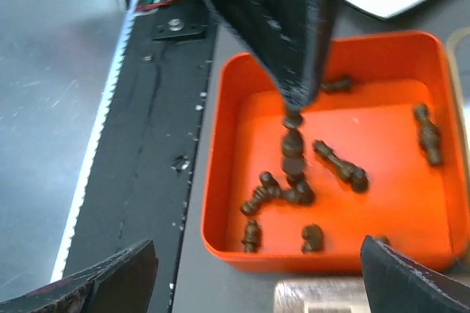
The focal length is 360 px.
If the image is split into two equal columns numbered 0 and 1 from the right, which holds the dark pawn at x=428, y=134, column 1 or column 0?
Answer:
column 0
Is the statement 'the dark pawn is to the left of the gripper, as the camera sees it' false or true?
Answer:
false
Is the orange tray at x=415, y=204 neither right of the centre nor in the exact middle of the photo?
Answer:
no
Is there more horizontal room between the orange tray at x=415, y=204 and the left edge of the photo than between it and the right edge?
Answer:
yes
